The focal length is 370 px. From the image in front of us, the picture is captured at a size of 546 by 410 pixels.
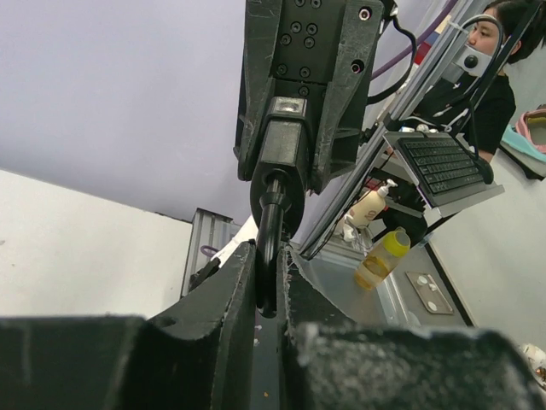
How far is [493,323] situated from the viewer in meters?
2.29

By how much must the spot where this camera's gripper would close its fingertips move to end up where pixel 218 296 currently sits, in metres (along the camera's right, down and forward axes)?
(-0.011, 0.004, -0.059)

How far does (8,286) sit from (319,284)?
0.63m

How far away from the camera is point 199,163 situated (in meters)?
0.84

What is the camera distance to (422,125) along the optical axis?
0.79m

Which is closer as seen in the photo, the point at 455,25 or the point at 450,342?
the point at 450,342

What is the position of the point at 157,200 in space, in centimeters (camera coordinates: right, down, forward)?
(-27.7, -1.1, 89.3)

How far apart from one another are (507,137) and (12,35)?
8.927 ft

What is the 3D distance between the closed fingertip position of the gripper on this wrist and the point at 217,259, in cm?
46.6

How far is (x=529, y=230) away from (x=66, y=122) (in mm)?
2522

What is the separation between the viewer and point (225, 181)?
0.88 m

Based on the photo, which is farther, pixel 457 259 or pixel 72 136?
pixel 457 259

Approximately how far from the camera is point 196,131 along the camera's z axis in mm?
799

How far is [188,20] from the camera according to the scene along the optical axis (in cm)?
67.1

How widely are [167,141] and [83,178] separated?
0.718ft

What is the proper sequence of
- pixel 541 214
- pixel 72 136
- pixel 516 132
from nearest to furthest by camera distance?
1. pixel 72 136
2. pixel 541 214
3. pixel 516 132

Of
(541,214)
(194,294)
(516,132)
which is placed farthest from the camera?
(516,132)

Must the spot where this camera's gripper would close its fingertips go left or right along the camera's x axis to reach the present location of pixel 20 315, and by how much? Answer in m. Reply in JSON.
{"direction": "left", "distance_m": 0.383}

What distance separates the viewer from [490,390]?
0.096 feet

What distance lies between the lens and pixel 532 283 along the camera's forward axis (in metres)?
2.13

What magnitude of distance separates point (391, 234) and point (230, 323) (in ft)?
2.83

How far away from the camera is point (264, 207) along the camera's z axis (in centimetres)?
15.6

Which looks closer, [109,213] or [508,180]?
[109,213]

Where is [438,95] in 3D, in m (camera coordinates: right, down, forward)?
(0.321, -0.212, 0.706)

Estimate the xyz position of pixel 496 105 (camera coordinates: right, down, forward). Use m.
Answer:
(0.775, -0.345, 1.260)

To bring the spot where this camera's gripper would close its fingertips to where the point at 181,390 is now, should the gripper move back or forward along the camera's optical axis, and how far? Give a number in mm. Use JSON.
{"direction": "back", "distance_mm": 101}

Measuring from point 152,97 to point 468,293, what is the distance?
2.53 meters
